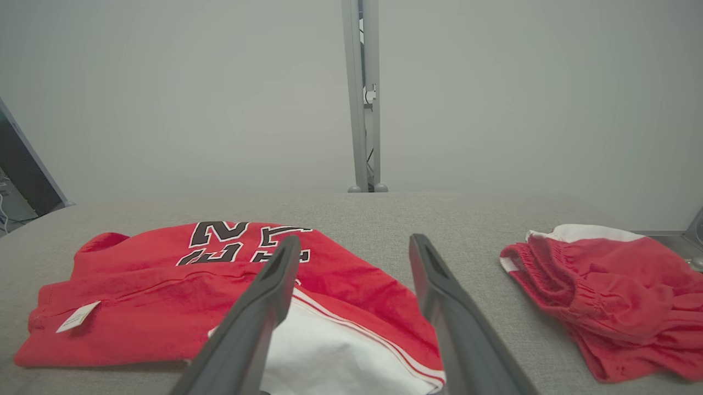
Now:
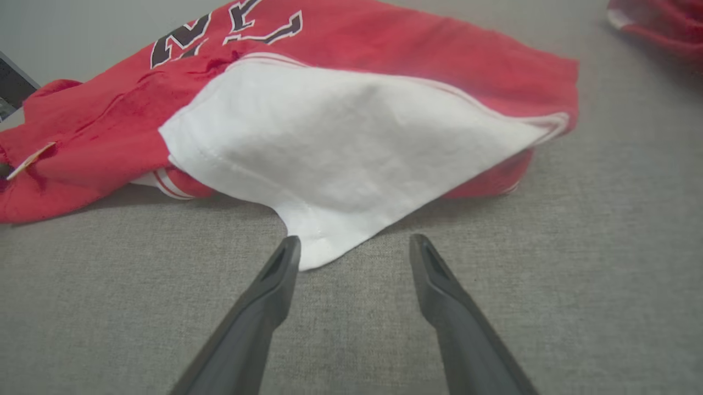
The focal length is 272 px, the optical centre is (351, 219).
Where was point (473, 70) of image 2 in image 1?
[406, 319]
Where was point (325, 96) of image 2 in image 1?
[320, 344]
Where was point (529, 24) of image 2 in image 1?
[452, 257]
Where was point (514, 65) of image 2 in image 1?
[428, 323]
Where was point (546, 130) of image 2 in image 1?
[433, 388]
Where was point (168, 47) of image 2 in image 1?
[207, 234]
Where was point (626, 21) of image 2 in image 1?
[512, 267]
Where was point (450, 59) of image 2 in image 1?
[394, 308]
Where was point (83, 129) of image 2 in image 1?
[131, 295]
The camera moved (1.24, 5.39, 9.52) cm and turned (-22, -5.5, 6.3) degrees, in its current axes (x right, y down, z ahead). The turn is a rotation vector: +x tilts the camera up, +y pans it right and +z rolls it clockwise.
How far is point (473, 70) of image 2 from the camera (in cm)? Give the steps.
In image 1: (406, 319)
Lens distortion: small
With the camera's turn undone = (406, 319) rotated by (22, 5.5, -6.3) degrees = (435, 204)
Parallax in y = 204 − 70 = 134 px
Pixels from centre = 204 − 219 = -15 px
Depth = (focal length × move down − pixels from centre × move ahead) / parallax = (272 × 5.39 − (-15) × 9.52) / 134 = (1466.08 − (-142.8)) / 134 = 1608.88 / 134 = 12.0 cm
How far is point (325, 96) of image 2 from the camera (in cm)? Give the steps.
In image 1: (320, 344)
Lens distortion: small
With the camera's turn undone = (320, 344) rotated by (22, 5.5, -6.3) degrees = (355, 233)
Parallax in y = 233 − 96 = 137 px
Pixels from centre = 233 − 219 = 14 px
Depth = (focal length × move down − pixels from centre × move ahead) / parallax = (272 × 5.39 − 14 × 9.52) / 137 = (1466.08 − 133.28) / 137 = 1332.8 / 137 = 9.7 cm
